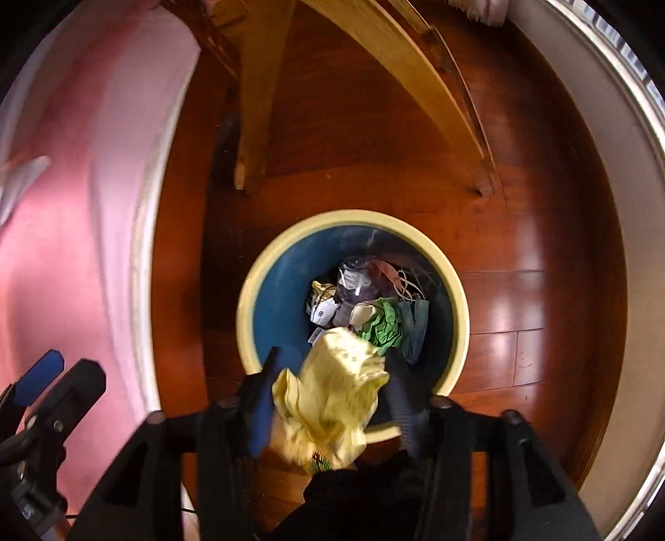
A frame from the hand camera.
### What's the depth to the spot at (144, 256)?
Approximately 26.2 centimeters.

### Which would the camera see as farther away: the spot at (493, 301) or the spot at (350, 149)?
The spot at (350, 149).

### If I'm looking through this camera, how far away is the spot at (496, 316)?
Approximately 42.1 centimeters.

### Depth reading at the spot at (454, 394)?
Approximately 43.3 centimeters.

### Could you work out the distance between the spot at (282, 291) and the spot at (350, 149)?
Approximately 36.0 centimeters.

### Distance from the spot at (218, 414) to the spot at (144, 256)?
Approximately 29.6 centimeters.

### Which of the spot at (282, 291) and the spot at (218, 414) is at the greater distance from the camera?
The spot at (282, 291).

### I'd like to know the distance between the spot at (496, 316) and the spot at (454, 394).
Approximately 17.4 centimeters.

